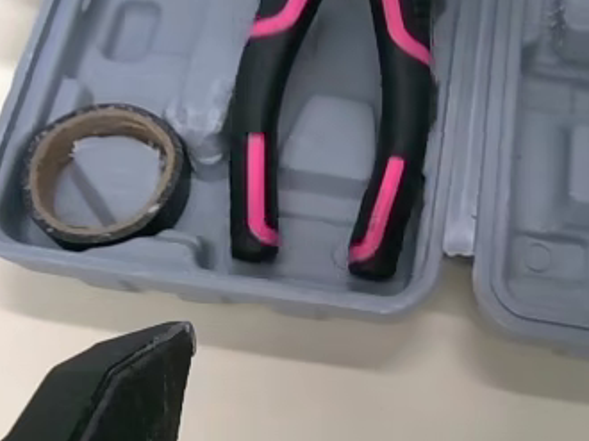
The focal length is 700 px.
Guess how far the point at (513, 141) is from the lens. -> About 18.6 centimeters.
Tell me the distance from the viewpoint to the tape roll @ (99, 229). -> The tape roll @ (99, 229) sits about 18.4 centimeters away.
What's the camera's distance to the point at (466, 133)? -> 18.9 centimeters from the camera.
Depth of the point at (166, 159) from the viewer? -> Maybe 19.1 centimeters.
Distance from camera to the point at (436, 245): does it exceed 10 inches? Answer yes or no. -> no
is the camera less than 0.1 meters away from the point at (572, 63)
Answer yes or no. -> no
